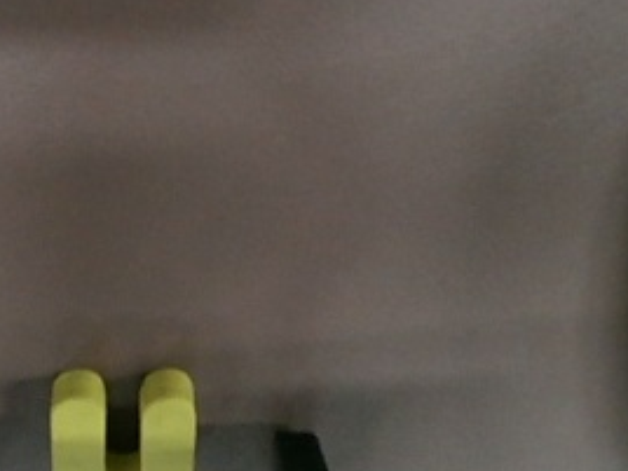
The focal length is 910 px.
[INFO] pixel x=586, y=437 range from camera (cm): 17
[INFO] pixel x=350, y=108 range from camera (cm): 14
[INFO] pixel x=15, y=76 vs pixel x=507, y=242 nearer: pixel x=15, y=76
